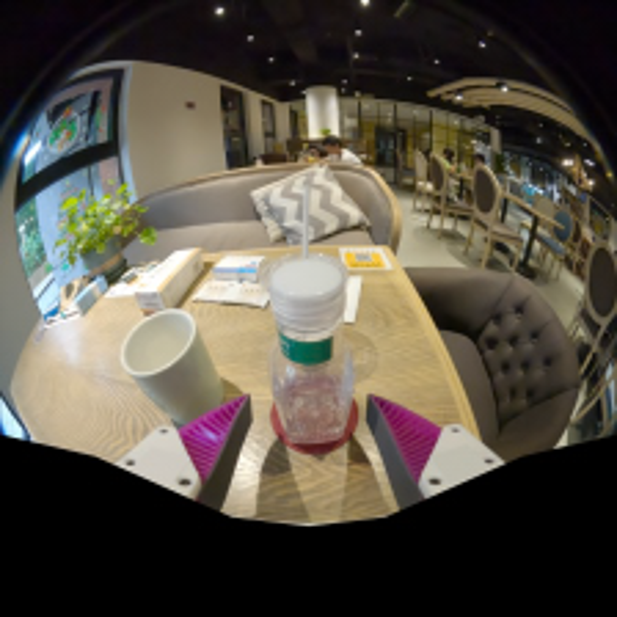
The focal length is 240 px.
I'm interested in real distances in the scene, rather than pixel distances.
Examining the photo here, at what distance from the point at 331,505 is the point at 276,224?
118.1 cm

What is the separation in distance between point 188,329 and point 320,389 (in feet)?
0.480

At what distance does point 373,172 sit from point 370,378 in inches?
47.54

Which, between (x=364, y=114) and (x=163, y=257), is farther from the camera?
(x=364, y=114)

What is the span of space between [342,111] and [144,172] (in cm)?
496.6

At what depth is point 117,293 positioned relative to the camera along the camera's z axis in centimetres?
44.4

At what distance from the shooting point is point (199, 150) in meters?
2.231

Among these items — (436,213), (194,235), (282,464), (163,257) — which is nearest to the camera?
(282,464)

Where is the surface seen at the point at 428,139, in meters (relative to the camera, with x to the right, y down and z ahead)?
(3.032, -4.280, 4.363)

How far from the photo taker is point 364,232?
1.092m

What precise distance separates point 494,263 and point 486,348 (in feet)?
6.932

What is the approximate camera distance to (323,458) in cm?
19.0

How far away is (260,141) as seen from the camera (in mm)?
3902

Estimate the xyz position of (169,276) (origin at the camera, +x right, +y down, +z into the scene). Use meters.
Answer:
(-0.246, -0.055, 0.372)

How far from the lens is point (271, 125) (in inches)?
175.98

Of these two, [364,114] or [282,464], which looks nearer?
[282,464]

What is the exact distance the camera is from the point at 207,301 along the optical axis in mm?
392

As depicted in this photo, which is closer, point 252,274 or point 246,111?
point 252,274

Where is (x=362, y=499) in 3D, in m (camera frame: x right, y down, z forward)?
(0.046, 0.166, 0.153)

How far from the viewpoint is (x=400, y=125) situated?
4.339 m

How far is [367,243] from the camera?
1.012m

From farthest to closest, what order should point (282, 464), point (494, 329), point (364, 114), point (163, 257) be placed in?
point (364, 114) → point (163, 257) → point (494, 329) → point (282, 464)

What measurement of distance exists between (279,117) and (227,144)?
2525 mm
